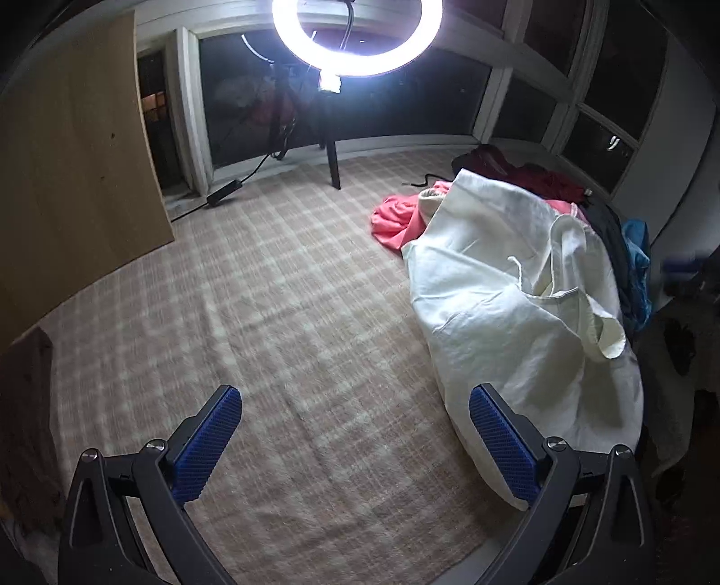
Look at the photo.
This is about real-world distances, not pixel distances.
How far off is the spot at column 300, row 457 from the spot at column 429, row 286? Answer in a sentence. The distance separating the spot at column 429, row 286 and the spot at column 300, row 457 is roughly 19.3 centimetres.
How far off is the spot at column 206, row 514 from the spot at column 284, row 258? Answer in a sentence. The distance separating the spot at column 284, row 258 and the spot at column 206, row 514 is roughly 32.0 centimetres.
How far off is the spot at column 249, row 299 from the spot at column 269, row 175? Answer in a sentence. The distance separating the spot at column 269, row 175 and the spot at column 249, row 299 is roughly 30.8 centimetres.
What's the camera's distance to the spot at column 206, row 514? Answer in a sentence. The distance from the camera to the spot at column 206, row 514 is 16.9 centimetres.
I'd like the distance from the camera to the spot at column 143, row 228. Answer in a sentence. The depth of the spot at column 143, row 228 is 31.9 centimetres.
